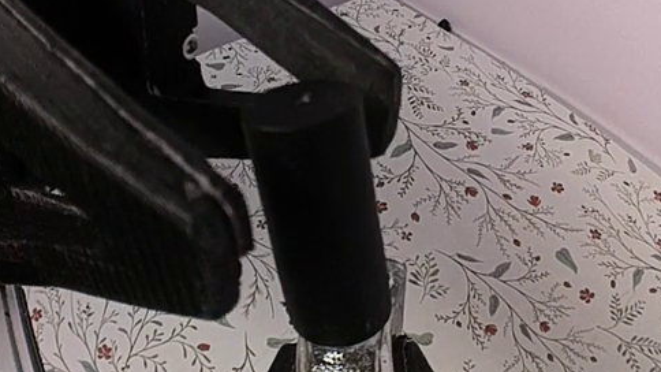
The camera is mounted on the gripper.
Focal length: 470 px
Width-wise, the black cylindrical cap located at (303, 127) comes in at 13 mm.
